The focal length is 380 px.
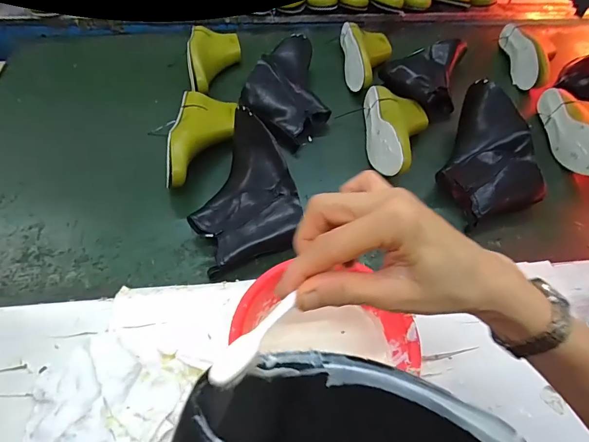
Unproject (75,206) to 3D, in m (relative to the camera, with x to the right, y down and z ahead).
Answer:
(-0.357, -0.024, 0.623)

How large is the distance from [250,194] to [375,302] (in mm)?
382

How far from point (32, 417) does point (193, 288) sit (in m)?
0.210

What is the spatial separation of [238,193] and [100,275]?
0.231 meters

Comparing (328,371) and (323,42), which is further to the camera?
(323,42)

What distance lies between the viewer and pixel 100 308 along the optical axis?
47.1cm

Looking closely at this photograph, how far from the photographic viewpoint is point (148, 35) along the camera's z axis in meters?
0.941

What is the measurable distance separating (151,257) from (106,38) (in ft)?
2.179

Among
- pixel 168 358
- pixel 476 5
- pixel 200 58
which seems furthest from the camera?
pixel 476 5

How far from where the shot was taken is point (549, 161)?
0.737 m

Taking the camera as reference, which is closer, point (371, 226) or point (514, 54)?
point (371, 226)

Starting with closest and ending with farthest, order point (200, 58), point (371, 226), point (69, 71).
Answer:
1. point (371, 226)
2. point (200, 58)
3. point (69, 71)

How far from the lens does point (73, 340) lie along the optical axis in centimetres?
44.6

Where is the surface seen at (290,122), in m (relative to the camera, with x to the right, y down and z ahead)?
(-0.008, -0.182, 0.709)

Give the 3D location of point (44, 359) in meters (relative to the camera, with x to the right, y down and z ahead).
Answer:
(-0.286, 0.158, 0.436)

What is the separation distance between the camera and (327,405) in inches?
11.01

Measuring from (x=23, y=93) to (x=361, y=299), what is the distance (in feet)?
2.954

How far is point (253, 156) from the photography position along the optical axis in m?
0.606

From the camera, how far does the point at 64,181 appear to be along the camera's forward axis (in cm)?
65.1

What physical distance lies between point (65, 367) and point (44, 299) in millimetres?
140

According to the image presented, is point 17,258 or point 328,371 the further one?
point 17,258

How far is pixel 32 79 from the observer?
848mm

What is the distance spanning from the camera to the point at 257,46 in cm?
97.3
